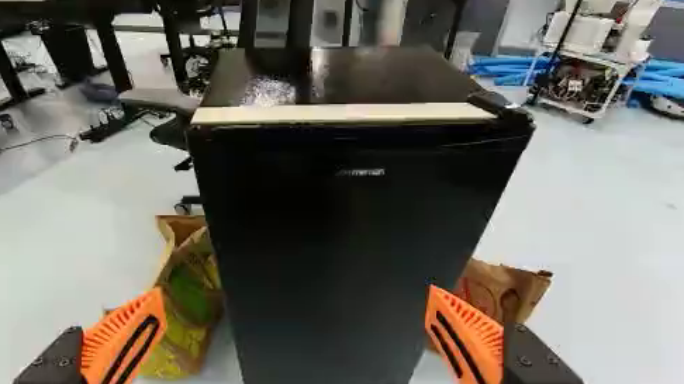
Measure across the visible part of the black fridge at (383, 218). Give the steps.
Actual span ≈ 45.2 cm
Opposite edges: (207, 222), (490, 217)
Span in the image = √((490 - 207)² + (222 - 217)²) = 283 px
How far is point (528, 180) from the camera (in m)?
1.737
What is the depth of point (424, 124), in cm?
45.0
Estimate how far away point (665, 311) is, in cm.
113.3
